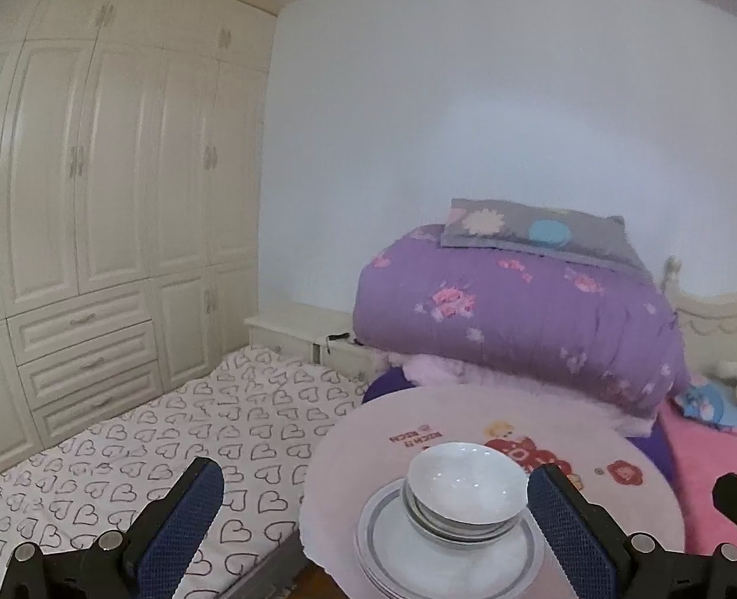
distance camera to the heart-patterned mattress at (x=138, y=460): 96 centimeters
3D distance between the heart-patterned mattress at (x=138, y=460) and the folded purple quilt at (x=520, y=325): 122 centimeters
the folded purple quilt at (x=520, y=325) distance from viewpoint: 94 centimeters
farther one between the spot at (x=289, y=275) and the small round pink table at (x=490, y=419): the spot at (x=289, y=275)
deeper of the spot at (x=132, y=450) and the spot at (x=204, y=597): the spot at (x=132, y=450)
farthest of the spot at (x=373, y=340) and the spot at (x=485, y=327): the spot at (x=373, y=340)
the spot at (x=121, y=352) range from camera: 145 centimeters
